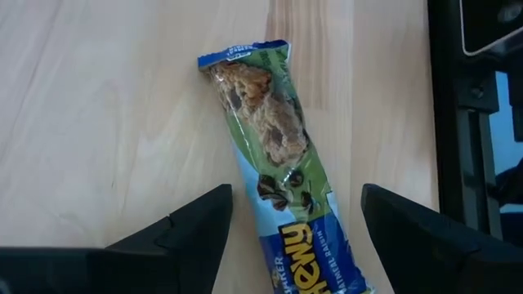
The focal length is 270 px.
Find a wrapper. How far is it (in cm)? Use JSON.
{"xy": [311, 265], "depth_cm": 9.2}
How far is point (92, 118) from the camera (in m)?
0.108
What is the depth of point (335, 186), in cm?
12.1
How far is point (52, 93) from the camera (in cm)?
10.7
